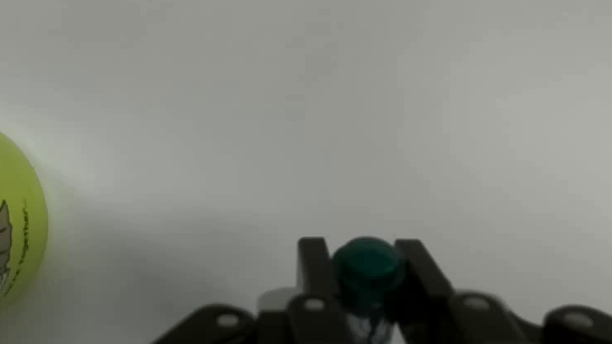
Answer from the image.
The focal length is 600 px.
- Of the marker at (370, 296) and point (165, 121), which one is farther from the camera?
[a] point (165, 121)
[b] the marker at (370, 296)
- a
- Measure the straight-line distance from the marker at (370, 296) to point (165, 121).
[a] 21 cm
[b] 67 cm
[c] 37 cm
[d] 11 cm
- d
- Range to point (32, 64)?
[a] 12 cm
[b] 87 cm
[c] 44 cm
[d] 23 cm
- d
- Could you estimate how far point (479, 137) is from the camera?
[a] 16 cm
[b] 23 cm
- b
